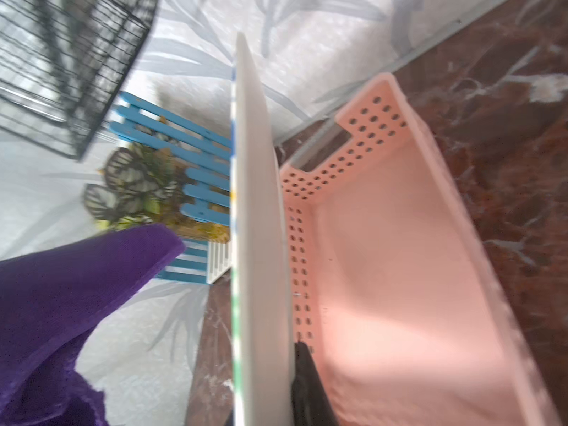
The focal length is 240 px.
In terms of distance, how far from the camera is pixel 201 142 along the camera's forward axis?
0.478 meters

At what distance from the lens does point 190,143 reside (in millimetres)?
460

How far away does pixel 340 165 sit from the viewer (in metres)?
0.306

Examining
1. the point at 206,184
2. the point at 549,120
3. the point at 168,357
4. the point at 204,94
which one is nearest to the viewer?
the point at 549,120

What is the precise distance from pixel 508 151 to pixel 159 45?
1.531ft

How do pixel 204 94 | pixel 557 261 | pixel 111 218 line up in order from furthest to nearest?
pixel 204 94
pixel 111 218
pixel 557 261

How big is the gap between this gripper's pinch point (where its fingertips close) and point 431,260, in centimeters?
18.3

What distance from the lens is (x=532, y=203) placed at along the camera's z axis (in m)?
0.179

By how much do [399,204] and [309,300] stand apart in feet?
0.507

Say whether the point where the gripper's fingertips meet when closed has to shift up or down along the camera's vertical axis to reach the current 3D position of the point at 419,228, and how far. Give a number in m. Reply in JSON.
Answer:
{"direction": "up", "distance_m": 0.037}

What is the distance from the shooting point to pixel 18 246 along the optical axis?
20.37 inches

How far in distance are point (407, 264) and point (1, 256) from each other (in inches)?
30.57

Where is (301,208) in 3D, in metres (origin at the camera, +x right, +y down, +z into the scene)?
(0.026, -0.006, 0.368)

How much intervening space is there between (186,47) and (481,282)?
453mm

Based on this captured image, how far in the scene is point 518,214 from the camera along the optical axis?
0.184m

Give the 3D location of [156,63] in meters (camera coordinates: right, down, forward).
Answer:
(-0.221, -0.241, 0.412)

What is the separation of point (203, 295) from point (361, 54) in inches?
27.15

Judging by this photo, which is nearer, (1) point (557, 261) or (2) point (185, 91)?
(1) point (557, 261)

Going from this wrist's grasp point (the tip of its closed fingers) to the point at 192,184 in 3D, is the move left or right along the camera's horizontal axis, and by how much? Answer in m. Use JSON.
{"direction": "left", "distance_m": 0.168}

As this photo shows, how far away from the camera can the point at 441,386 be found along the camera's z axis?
196mm

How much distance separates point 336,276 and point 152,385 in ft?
2.107

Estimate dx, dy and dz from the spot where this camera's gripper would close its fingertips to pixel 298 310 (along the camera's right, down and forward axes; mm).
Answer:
(14, 63, 205)

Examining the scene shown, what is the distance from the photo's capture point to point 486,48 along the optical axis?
0.757 feet

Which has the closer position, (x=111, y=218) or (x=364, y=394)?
(x=364, y=394)

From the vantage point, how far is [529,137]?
19.0 cm

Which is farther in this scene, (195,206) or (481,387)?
(195,206)

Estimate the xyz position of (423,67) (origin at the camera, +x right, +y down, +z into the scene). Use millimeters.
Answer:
(161, -156, 280)
